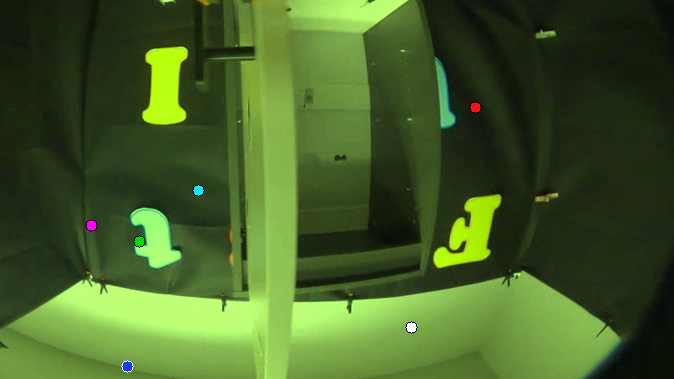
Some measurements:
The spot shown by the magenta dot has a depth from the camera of 19.9in.
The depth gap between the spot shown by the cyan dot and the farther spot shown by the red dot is 4.6in.
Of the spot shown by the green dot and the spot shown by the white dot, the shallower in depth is the spot shown by the green dot.
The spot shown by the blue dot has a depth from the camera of 24.9in.
